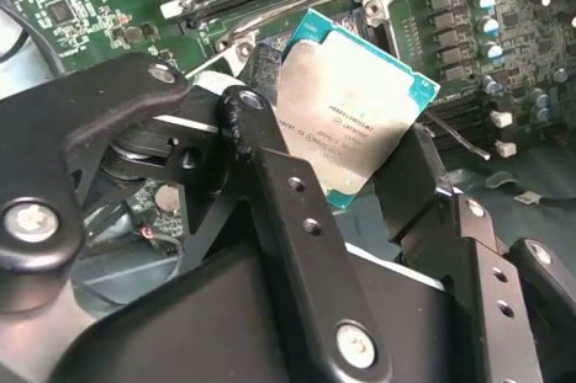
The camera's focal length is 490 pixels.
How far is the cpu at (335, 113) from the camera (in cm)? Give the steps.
Actual size ~ 3.9 cm
Edge pixels: (279, 78), (392, 149)
Apparent size = sqrt((392 - 279)**2 + (149 - 78)**2) = 133 px
Depth = focal length * actual size / apparent size = 490 * 3.9 / 133 = 14.4 cm
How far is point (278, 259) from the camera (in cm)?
7.3
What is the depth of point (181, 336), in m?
0.061
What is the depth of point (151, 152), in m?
0.103
